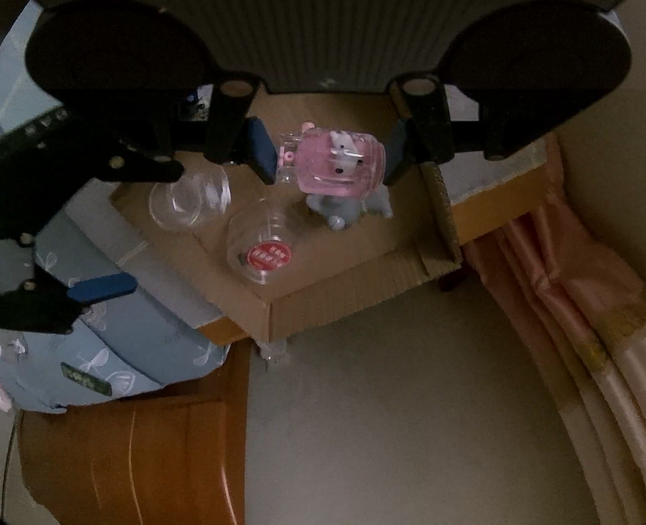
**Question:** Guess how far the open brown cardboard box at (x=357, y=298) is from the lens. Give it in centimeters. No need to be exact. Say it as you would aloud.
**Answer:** Thirty-four centimetres.

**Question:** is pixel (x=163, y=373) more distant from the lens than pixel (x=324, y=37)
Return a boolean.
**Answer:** True

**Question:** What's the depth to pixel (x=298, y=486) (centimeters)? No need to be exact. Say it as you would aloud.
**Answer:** Sixty-three centimetres.

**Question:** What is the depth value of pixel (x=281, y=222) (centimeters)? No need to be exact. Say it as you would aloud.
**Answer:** Twenty-nine centimetres.

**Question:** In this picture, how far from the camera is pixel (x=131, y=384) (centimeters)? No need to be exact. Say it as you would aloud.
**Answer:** Sixty-seven centimetres.

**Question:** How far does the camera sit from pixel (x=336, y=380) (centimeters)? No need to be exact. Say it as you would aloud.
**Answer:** Eighty-one centimetres.

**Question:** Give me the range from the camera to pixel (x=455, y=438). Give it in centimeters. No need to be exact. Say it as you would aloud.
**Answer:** Fifty-seven centimetres.

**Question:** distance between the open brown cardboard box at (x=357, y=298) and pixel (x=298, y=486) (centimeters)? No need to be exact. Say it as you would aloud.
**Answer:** Sixty-one centimetres.

